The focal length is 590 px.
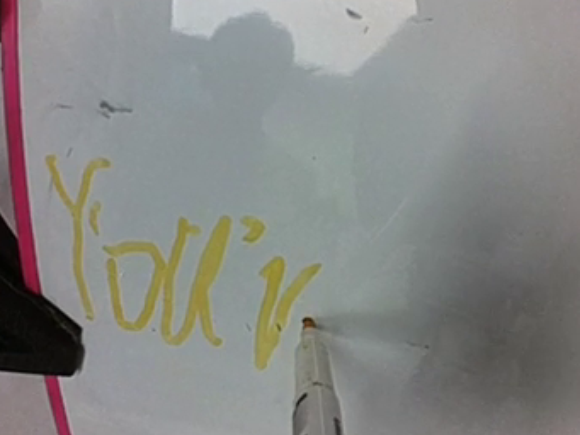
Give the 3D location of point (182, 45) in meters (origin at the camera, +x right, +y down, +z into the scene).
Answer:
(-0.027, -0.043, 0.142)

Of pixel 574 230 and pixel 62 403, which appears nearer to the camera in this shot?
pixel 574 230

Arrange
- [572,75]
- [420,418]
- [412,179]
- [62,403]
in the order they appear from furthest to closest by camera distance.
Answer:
[62,403] > [420,418] > [412,179] > [572,75]

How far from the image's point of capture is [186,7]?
0.14 m

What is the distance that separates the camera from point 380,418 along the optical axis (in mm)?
168

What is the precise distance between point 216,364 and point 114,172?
0.07 meters

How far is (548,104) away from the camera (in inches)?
4.84

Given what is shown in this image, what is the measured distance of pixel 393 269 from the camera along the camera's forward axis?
149 millimetres

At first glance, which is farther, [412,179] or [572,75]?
[412,179]

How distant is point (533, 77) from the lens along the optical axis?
0.12 meters

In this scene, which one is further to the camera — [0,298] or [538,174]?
[0,298]

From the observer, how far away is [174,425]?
7.62 inches

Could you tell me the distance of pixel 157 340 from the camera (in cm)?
18.1

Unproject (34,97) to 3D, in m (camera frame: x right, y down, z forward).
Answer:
(-0.076, -0.035, 0.160)

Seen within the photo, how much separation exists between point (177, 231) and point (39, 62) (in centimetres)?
6.4

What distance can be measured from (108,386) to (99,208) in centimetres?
6.9

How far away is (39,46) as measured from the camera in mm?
153

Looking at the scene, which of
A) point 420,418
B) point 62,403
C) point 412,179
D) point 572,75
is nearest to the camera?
point 572,75

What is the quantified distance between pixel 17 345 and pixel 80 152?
0.08 meters

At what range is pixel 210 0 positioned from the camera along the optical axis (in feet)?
0.44

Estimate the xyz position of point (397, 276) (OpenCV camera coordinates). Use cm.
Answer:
(2.8, 1.5, 15.0)

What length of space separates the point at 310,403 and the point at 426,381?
0.05m

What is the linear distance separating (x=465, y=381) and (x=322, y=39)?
0.329 ft
